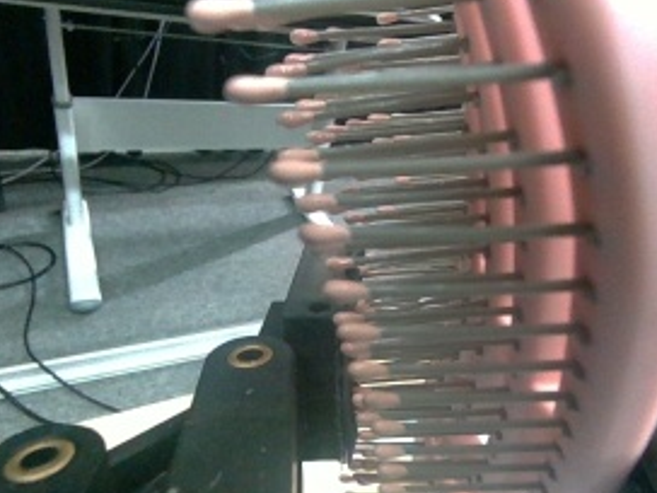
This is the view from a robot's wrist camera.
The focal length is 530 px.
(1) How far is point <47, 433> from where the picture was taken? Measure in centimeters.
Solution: About 6.4 cm
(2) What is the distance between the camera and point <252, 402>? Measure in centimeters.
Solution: About 6.7 cm
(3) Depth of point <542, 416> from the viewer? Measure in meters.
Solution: About 0.063 m
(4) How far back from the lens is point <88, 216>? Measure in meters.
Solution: About 1.682 m
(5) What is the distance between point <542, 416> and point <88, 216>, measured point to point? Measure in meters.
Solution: About 1.792 m
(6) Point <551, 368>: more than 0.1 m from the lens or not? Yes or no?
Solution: No
